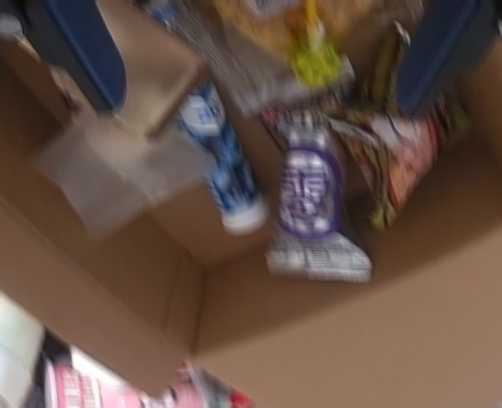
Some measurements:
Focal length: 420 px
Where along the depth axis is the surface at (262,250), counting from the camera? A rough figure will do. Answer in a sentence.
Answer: The distance between the lens and the surface at (262,250) is 30 cm.
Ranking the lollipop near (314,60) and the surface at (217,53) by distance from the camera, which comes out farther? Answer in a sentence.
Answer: Seen from the camera, of the lollipop near (314,60) and the surface at (217,53) the further one is the surface at (217,53).
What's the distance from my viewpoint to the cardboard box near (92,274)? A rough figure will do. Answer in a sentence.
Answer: The z-distance from the camera to the cardboard box near (92,274) is 23 cm.
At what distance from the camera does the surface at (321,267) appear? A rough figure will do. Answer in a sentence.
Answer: From where the picture was taken, the surface at (321,267) is about 24 cm away.
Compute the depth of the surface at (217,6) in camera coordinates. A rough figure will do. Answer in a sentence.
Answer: The surface at (217,6) is at a depth of 19 cm.
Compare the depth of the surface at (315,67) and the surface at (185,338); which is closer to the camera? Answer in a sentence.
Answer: Between the surface at (315,67) and the surface at (185,338), the one that comes first in depth is the surface at (315,67).
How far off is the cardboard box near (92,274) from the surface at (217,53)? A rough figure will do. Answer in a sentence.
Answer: The surface at (217,53) and the cardboard box near (92,274) are 14 cm apart.
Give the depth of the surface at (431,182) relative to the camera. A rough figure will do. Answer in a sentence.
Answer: Along the camera's viewing axis, the surface at (431,182) is 24 cm out.
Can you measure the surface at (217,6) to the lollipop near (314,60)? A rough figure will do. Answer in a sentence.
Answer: The direct distance between the surface at (217,6) and the lollipop near (314,60) works out to 6 cm.
